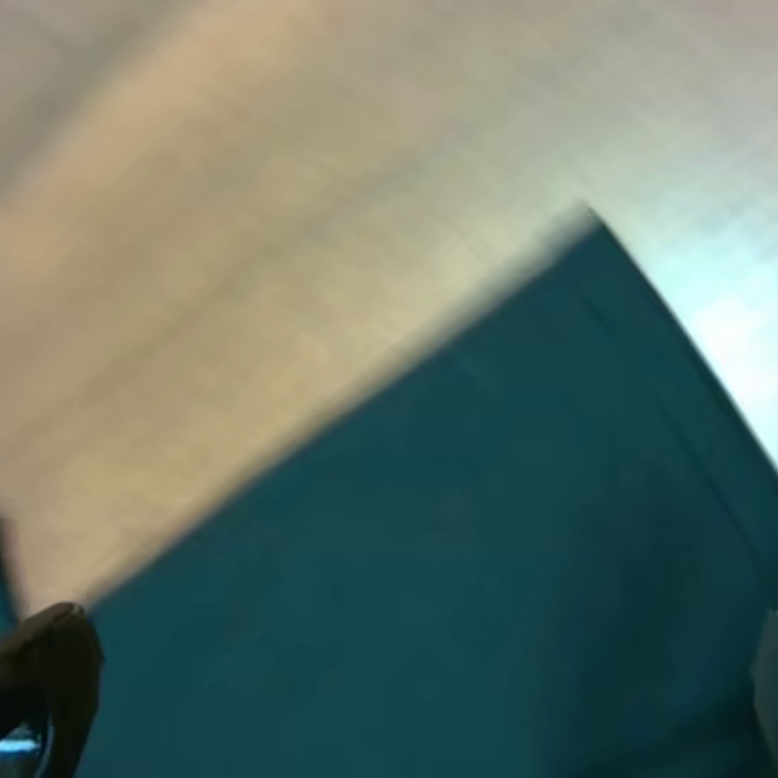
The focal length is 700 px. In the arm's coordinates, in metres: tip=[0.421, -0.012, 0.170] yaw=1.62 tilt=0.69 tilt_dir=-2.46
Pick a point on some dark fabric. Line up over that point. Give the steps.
Dark fabric: pixel (467, 601)
Spot straight below the gripper: (642, 532)
Gap right in the picture: about -0.069 m
Gap up in the picture: about -0.031 m
Picture right, in the arm's axes = (cos(yaw), sin(yaw)) = (cos(1.62), sin(1.62)) = (-0.049, 0.999)
Picture up, in the arm's axes = (-sin(yaw), cos(yaw)) = (-0.999, -0.049)
Move = gap right * picture right + gap up * picture up = -0.069 * (-0.049, 0.999) + (-0.031) * (-0.999, -0.049) = (0.034, -0.067) m
Goal = tip + move = (0.421, -0.012) + (0.034, -0.067) = (0.455, -0.079) m
Length of the move = sqrt(0.034^2 + (-0.067)^2) = 0.075 m
Lined up before the move (within 0.02 m)? 0.075 >= 0.02, so no
